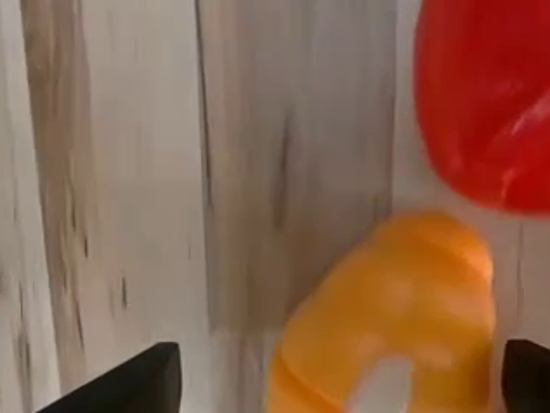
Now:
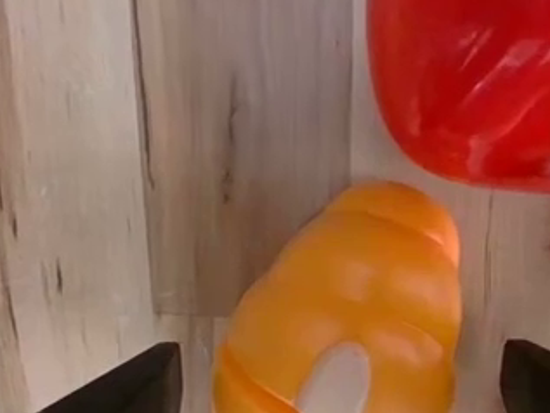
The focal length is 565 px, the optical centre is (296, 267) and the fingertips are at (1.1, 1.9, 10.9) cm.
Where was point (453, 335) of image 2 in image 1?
[487, 349]
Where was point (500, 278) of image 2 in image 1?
[531, 298]
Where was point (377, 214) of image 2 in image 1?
[416, 240]
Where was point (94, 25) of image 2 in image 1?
[165, 71]
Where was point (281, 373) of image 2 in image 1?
[332, 381]
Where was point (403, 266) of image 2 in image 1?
[441, 287]
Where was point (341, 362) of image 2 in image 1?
[386, 372]
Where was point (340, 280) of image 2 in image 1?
[383, 298]
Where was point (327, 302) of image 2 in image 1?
[371, 318]
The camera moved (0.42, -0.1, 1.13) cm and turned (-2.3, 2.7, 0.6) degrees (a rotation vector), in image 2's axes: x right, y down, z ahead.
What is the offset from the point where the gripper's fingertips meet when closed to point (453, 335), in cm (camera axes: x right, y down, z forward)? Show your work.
In image 1: (487, 349)
Lens distortion: small
Without the rotation = (487, 349) rotated by (2.3, -2.7, -0.6) degrees = (458, 323)
Shift in y = 323 − 335 = -12 px
Pixels from centre = 323 − 267 = 56 px
Depth = (focal length × move down − pixels from centre × move ahead) / shift = (565 × (-0.1) − 56 × 1.13) / (-12) = (-56.5 − 63.28) / (-12) = -119.78 / (-12) = 10.0 cm
Right of the camera = (x − centre x) × depth / focal length = (453 − 296) × 10.0 / 565 = 2.8 cm
Down from the camera = (y − centre y) × depth / focal length = (335 − 267) × 10.0 / 565 = 1.2 cm
Offset = (right, down, depth) − fingertips = (2.8, 1.2, 10.0) − (1.1, 1.9, 10.9) = (1.7, -0.7, -0.9) cm
If I closed now, would that point be between the fingertips? yes
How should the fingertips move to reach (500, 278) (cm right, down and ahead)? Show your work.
In image 1: (531, 298)
Lens distortion: small
Without the rotation = (531, 298) rotated by (2.3, -2.7, -0.6) degrees = (500, 273)
Shift in y = 273 − 278 = -5 px, too small to triangulate
Depth by eye ≈ 11.2 cm
Right of the camera = (x − centre x) × depth / focal length = (500 − 296) × 11.2 / 565 = 4.0 cm
Down from the camera = (y − centre y) × depth / focal length = (278 − 267) × 11.2 / 565 = 0.2 cm
Offset = (right, down, depth) − fingertips = (4.0, 0.2, 11.2) − (1.1, 1.9, 10.9) = (2.9, -1.7, 0.3) cm
If I closed now, would that point be between the fingertips? maybe
